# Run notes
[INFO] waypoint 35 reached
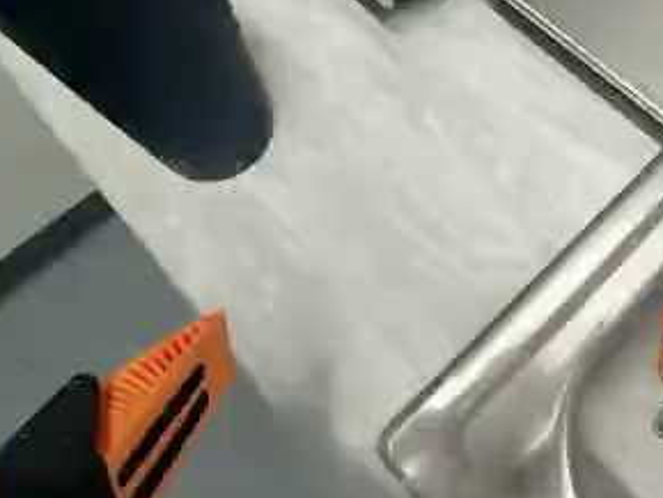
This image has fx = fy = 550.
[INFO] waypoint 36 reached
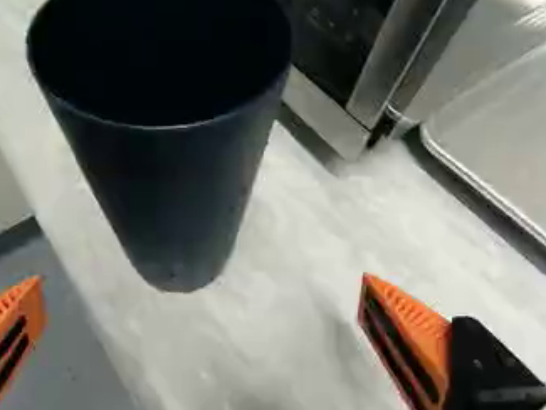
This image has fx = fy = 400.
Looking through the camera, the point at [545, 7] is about 29 centimeters away.
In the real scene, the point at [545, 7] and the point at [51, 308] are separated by 100 centimeters, point to point.
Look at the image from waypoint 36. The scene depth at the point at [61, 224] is 26 centimeters.
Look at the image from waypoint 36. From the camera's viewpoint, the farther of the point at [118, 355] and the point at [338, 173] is the point at [338, 173].
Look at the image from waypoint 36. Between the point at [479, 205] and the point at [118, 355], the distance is 26 centimeters.
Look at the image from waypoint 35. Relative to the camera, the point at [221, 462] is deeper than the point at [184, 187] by 67 centimeters.
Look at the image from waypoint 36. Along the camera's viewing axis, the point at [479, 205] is 31 centimeters out.
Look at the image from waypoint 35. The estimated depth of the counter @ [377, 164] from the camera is 32 centimeters.
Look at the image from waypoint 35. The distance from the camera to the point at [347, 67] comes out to 34 centimeters.
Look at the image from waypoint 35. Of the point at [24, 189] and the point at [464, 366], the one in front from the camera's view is the point at [464, 366].
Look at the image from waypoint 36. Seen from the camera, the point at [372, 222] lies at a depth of 30 centimeters.
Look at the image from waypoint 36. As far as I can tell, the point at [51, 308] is 89 centimeters from the camera.
